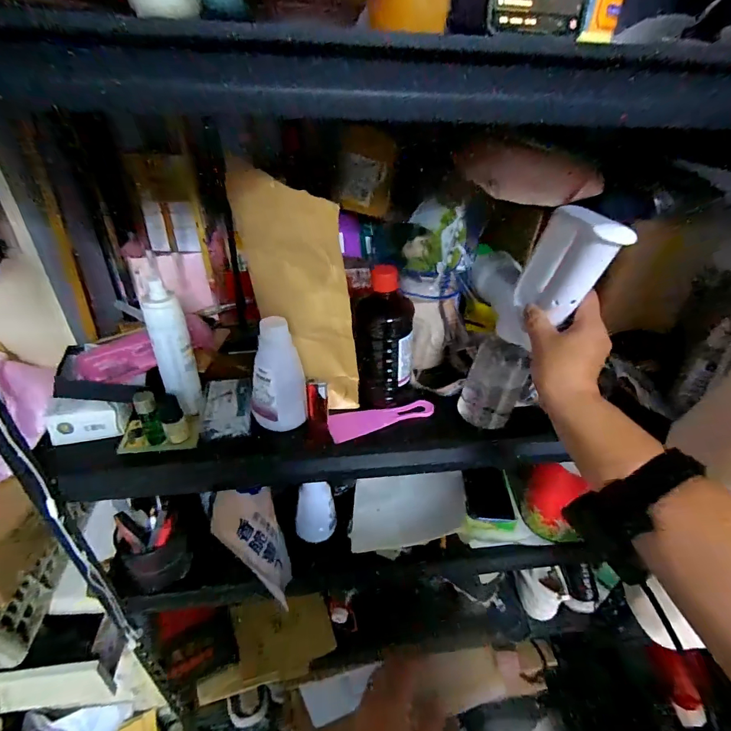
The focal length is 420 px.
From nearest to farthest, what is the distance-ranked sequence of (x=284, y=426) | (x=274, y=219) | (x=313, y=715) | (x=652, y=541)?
(x=652, y=541), (x=274, y=219), (x=284, y=426), (x=313, y=715)

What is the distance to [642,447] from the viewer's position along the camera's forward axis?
29.9 cm

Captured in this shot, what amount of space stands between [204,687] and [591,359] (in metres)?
0.82

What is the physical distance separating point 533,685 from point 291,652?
552mm

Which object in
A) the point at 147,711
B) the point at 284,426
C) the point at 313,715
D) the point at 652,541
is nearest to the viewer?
the point at 652,541

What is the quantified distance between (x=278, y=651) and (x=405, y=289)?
0.70m

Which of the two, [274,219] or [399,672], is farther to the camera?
[399,672]

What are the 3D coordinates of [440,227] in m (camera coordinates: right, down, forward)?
(0.093, -0.172, 0.520)

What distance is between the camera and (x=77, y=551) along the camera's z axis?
0.50 m

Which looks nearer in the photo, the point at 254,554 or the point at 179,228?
the point at 254,554

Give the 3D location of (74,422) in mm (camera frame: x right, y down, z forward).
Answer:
(-323, 63, 465)

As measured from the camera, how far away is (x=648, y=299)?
0.55 m

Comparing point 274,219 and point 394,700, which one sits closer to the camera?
point 274,219

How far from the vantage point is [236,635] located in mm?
758

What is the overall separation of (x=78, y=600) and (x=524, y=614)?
34.01 inches

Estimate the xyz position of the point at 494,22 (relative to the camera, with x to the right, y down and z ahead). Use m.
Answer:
(0.093, -0.246, 0.301)

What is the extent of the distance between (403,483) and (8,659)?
0.65 m

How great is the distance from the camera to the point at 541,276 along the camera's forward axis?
0.42 m

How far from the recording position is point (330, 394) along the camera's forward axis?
0.53 metres

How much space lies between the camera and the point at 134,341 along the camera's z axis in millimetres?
516

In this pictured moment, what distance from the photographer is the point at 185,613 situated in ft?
2.38

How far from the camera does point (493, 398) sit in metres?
0.51

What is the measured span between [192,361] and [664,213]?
600mm
